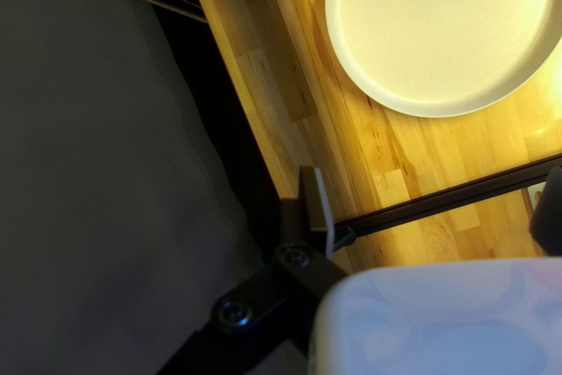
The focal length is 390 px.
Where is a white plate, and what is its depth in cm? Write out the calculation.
Pixel: (444, 38)
Endpoints: (333, 46), (555, 46)
Size in pixels = 555 - 333 = 222 px
Real size ≈ 22.5 cm
Distance = focal length * real size / size in pixels = 390 * 22.5 / 222 = 39.5 cm
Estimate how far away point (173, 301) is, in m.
0.462
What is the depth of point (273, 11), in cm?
45.0
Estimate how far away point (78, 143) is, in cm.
41.6
